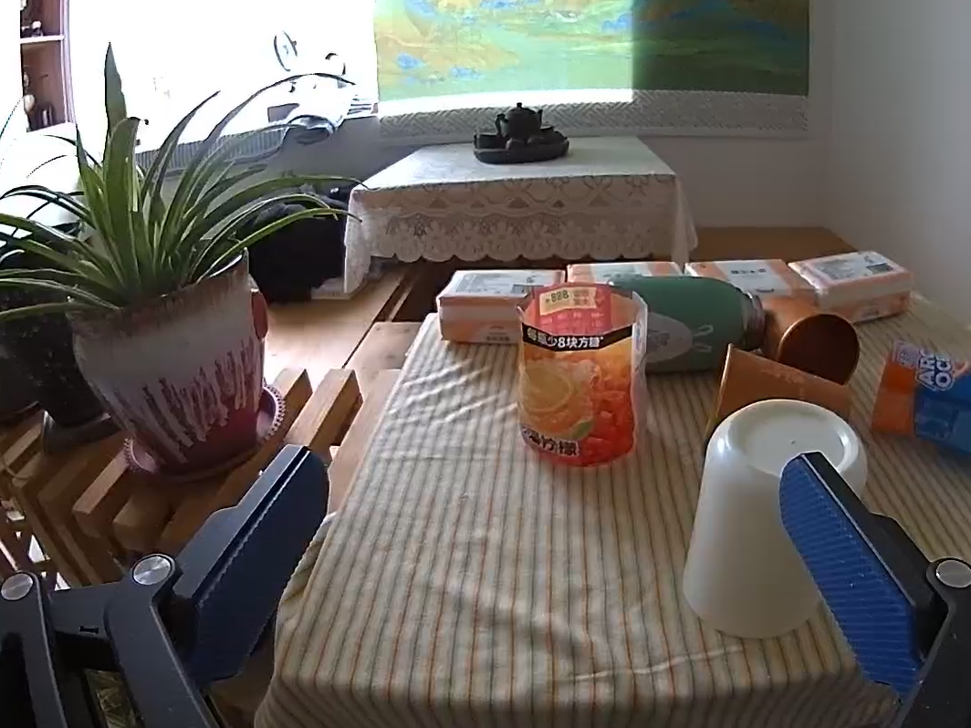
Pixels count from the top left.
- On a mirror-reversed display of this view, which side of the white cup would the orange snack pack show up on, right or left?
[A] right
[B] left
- [A]
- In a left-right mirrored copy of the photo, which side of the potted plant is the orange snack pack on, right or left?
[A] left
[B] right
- [A]
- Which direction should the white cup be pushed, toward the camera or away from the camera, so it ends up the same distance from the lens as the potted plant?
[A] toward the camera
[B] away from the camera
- [B]
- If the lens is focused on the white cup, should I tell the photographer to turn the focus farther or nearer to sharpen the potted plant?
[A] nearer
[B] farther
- [B]
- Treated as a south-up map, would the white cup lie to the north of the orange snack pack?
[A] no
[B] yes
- [B]
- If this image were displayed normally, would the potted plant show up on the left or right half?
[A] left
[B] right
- [A]
